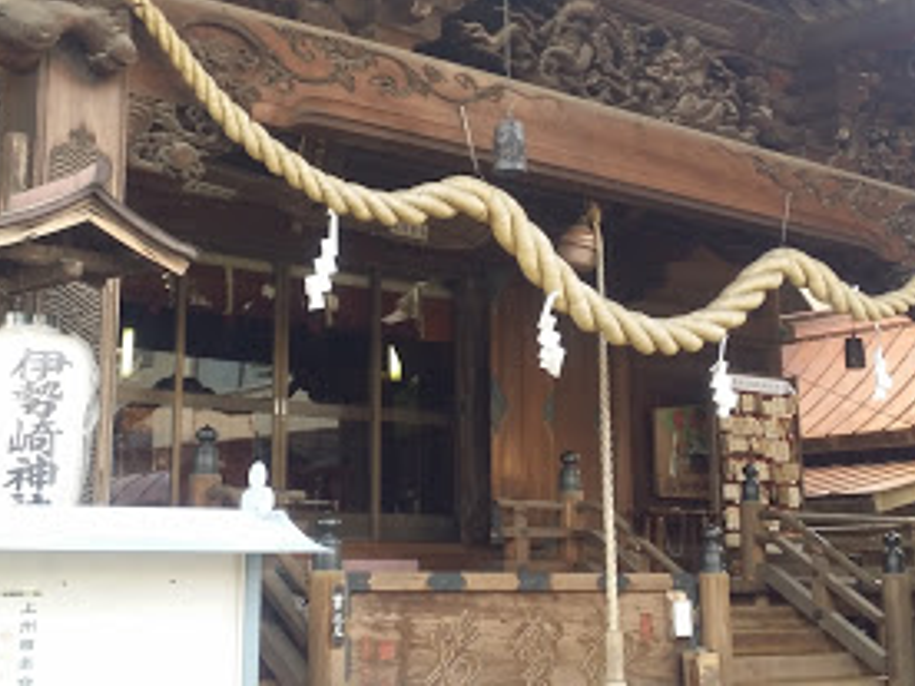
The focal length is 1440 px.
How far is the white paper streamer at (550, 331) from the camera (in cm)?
568.6
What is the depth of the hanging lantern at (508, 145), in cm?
601.2
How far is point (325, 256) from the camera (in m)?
5.13
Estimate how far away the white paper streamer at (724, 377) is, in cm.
670.1
